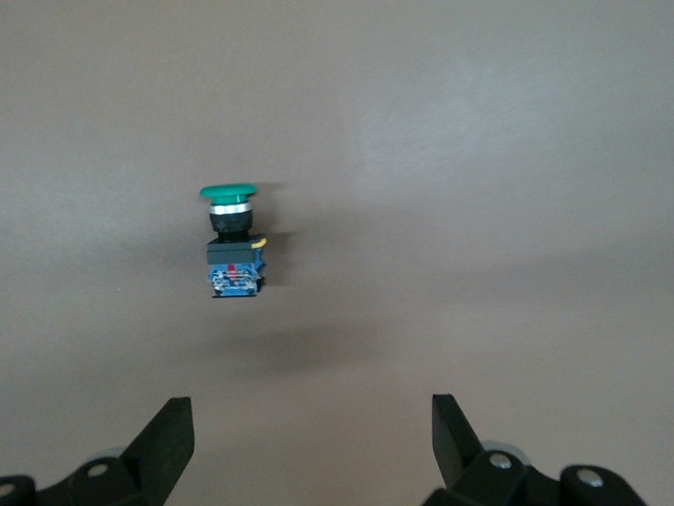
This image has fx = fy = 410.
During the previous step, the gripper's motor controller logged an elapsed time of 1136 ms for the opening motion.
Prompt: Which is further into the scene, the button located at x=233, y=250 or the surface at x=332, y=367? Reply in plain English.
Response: I think the surface at x=332, y=367.

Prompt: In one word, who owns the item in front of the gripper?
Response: Unknown

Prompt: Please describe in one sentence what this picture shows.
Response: A push-button switch with a green cap and a blue base lies on a plain greyish-beige surface, with two black gripper fingers visible at the bottom of the view.

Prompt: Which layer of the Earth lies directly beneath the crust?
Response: The mantle

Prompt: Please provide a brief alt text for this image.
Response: Green-capped push-button switch on a plain surface before a black two-fingered gripper.

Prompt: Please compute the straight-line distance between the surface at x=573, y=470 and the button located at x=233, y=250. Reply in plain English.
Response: They're about 22.2 centimetres apart.

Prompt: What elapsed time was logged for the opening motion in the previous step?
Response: The logged elapsed time was 1136 ms.

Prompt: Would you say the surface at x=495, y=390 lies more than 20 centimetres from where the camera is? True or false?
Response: true

